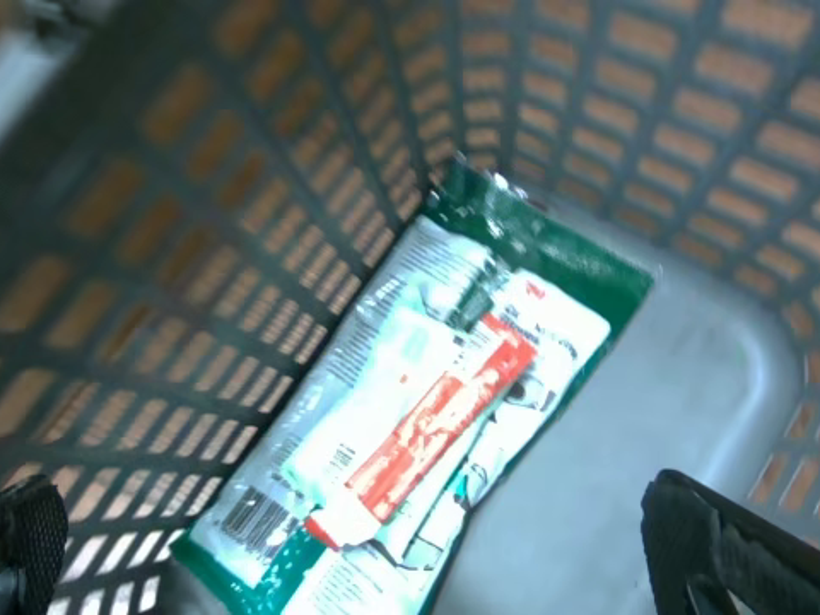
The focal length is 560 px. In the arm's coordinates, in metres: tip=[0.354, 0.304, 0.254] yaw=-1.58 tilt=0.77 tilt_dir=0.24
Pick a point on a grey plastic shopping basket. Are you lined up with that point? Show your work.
Grey plastic shopping basket: at (82, 342)
Going straight down, the gripper lands at: (443, 481)
Offset right in the image ~ -0.112 m
Offset up in the image ~ 0.048 m
Image right, in the arm's axes = (cos(yaw), sin(yaw)) = (cos(-1.58), sin(-1.58)) = (-0.009, -1.000)
Image up, in the arm's axes = (-sin(yaw), cos(yaw)) = (1.000, -0.009)
Move = offset right * image right + offset up * image up = -0.112 * (-0.009, -1.000) + 0.048 * (1.000, -0.009) = (0.049, 0.112) m
Goal = tip + move = (0.354, 0.304) + (0.049, 0.112) = (0.403, 0.416) m
Length of the move = sqrt(0.049**2 + 0.112**2) = 0.122 m
Lined up (within 0.02 m)? 0.122 >= 0.02, so no
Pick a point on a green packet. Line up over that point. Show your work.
Green packet: at (477, 207)
Going straight down, the gripper lands at: (443, 481)
Offset right in the image ~ 0.026 m
Offset up in the image ~ 0.159 m
Image right, in the arm's axes = (cos(yaw), sin(yaw)) = (cos(-1.58), sin(-1.58)) = (-0.009, -1.000)
Image up, in the arm's axes = (-sin(yaw), cos(yaw)) = (1.000, -0.009)
Move = offset right * image right + offset up * image up = 0.026 * (-0.009, -1.000) + 0.159 * (1.000, -0.009) = (0.159, -0.027) m
Goal = tip + move = (0.354, 0.304) + (0.159, -0.027) = (0.513, 0.277) m
Length of the move = sqrt(0.159**2 + (-0.027)**2) = 0.161 m
Already lined up (within 0.02 m)? 0.161 >= 0.02, so no
